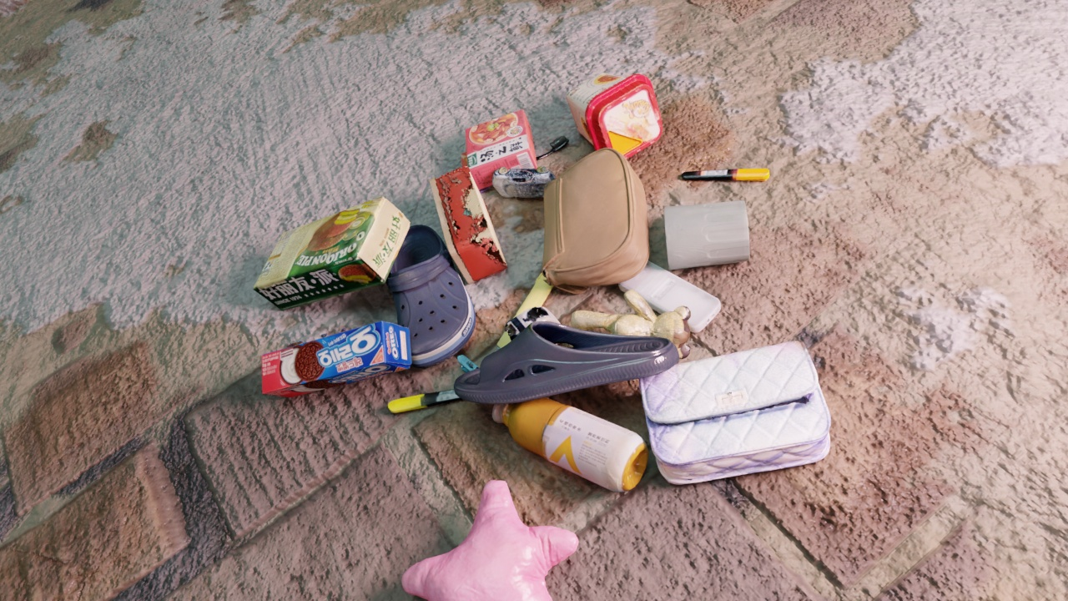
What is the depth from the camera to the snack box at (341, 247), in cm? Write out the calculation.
Edges: (253, 286), (409, 228)
True size across the line of sight: about 24.0 cm
Size in the image = sqrt((409 - 253)^2 + (286 - 228)^2) = 166 px
Focal length: about 770 px
Depth = focal length * true size / size in the image = 770 * 24.0 / 166 = 111.3 cm
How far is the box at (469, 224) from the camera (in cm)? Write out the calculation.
Edges: (447, 172), (485, 277)
True size across the line of sight: about 16.2 cm
Size in the image = sqrt((485 - 447)^2 + (277 - 172)^2) = 112 px
Depth = focal length * true size / size in the image = 770 * 16.2 / 112 = 111.4 cm
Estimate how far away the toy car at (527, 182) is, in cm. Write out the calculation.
Edges: (492, 177), (555, 177)
True size across the line of sight: about 9.6 cm
Size in the image = 555 - 492 = 63 px
Depth = focal length * true size / size in the image = 770 * 9.6 / 63 = 117.3 cm
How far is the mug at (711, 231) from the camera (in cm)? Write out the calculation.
Edges: (664, 236), (749, 236)
True size across the line of sight: about 11.2 cm
Size in the image = 749 - 664 = 85 px
Depth = focal length * true size / size in the image = 770 * 11.2 / 85 = 101.5 cm
